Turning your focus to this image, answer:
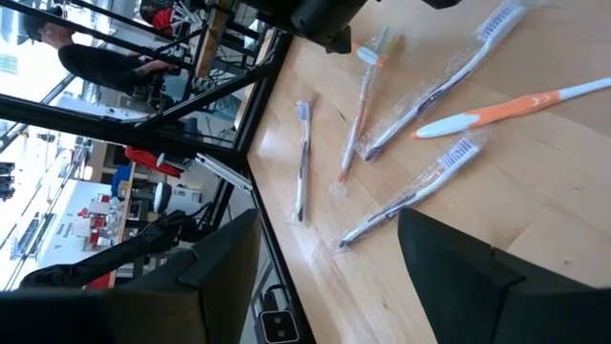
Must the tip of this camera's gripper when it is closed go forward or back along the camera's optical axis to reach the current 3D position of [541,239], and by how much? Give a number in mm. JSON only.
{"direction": "forward", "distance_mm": 82}

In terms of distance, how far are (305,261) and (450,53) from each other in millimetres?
299

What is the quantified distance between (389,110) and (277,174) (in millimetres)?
271

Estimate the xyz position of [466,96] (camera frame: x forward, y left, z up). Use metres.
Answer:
(0.257, -0.135, 0.061)

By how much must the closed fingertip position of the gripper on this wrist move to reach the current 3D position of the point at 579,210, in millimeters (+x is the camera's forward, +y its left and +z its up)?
(69, -149, -5)

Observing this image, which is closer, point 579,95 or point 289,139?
point 579,95

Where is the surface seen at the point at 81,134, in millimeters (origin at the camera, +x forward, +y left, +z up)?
(581, 422, 68)

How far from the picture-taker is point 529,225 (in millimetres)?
198

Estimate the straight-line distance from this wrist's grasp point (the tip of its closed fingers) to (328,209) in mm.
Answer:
289

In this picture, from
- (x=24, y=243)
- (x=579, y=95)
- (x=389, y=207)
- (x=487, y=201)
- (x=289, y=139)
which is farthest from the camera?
(x=24, y=243)

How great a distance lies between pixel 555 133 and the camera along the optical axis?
0.196 metres

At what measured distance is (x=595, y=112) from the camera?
181 millimetres

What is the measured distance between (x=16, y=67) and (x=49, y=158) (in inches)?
47.54

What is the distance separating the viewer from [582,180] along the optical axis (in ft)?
0.588

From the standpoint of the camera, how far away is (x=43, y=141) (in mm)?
4221

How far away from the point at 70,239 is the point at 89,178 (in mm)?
897

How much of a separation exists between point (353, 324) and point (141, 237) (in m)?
0.618

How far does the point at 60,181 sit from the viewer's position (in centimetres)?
438.6

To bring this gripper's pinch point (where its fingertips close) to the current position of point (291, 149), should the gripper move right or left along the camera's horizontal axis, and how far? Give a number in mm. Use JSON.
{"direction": "left", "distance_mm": 32}

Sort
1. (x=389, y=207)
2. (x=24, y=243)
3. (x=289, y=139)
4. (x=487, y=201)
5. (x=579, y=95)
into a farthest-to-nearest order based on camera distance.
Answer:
(x=24, y=243) → (x=289, y=139) → (x=389, y=207) → (x=487, y=201) → (x=579, y=95)

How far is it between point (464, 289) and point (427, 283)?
1.7 cm

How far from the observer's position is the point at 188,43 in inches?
83.92

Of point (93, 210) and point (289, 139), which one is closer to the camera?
point (289, 139)

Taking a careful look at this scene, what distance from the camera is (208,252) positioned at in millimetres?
71

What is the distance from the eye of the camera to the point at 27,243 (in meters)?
4.080

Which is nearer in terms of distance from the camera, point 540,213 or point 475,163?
point 540,213

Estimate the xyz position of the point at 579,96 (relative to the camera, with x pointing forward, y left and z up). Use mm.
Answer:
(189, -169, 45)
